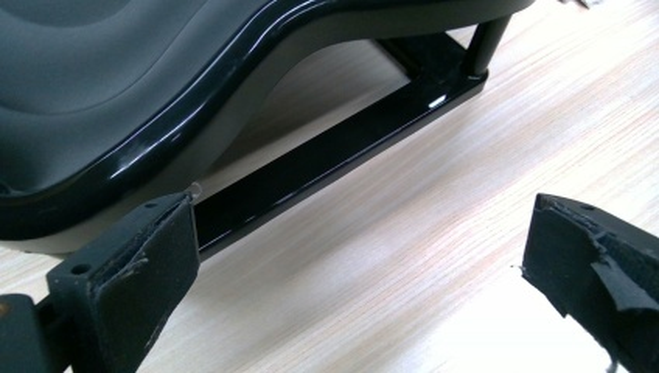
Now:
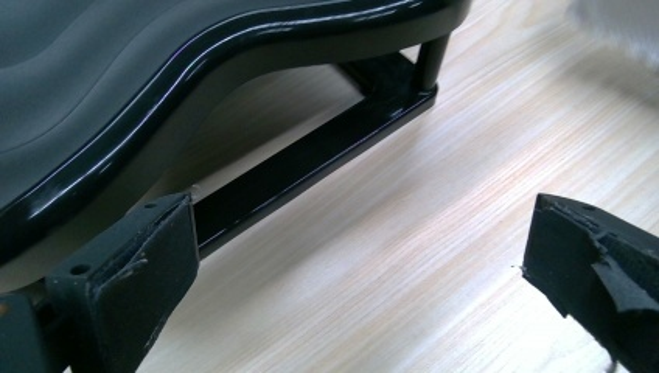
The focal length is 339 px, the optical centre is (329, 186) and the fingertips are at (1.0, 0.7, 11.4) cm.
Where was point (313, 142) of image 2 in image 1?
[360, 122]
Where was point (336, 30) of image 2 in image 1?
[406, 1]
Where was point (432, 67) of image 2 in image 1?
[486, 51]
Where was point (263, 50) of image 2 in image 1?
[339, 17]
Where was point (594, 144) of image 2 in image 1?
[653, 136]
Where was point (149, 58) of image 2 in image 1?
[223, 22]
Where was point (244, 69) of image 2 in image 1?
[317, 37]
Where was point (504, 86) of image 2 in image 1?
[555, 74]
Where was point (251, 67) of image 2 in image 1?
[323, 36]
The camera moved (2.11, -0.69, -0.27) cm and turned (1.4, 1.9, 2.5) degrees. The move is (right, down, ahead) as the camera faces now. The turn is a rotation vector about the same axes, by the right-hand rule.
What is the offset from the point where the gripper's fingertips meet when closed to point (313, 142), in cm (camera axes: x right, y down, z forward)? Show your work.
In image 1: (360, 122)
Lens distortion: small
Without the rotation = (360, 122) rotated by (-1.4, -1.9, -2.5) degrees = (346, 130)
Disparity in x = 346 - 313 = 33 px
Pixels from centre = 346 - 329 = 17 px
Depth = (focal length * move right - pixels from centre * move ahead) / disparity = (339 * 2.11 - 17 * (-0.27)) / 33 = (715.29 - (-4.59)) / 33 = 719.88 / 33 = 21.8 cm
Right of the camera = (x - centre x) * depth / focal length = (313 - 329) * 21.8 / 339 = -1.0 cm
Down from the camera = (y - centre y) * depth / focal length = (142 - 186) * 21.8 / 339 = -2.8 cm
From the fingertips = (right, down, depth) - fingertips = (-1.0, -2.8, 21.8) - (1.0, 0.7, 11.4) = (-2.0, -3.5, 10.4) cm
If I closed now, would that point be between the fingertips? no
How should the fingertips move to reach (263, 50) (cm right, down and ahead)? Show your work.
In image 1: (339, 17)
Lens distortion: small
Without the rotation = (339, 17) rotated by (-1.4, -1.9, -2.5) degrees = (321, 27)
Disparity in x = 321 - 263 = 58 px
Pixels from centre = 321 - 329 = -8 px
Depth = (focal length * move right - pixels from centre * move ahead) / disparity = (339 * 2.11 - (-8) * (-0.27)) / 58 = (715.29 - 2.16) / 58 = 713.13 / 58 = 12.3 cm
Right of the camera = (x - centre x) * depth / focal length = (263 - 329) * 12.3 / 339 = -2.4 cm
Down from the camera = (y - centre y) * depth / focal length = (50 - 186) * 12.3 / 339 = -4.9 cm
From the fingertips = (right, down, depth) - fingertips = (-2.4, -4.9, 12.3) - (1.0, 0.7, 11.4) = (-3.4, -5.6, 0.9) cm
If I closed now, would that point be between the fingertips? no
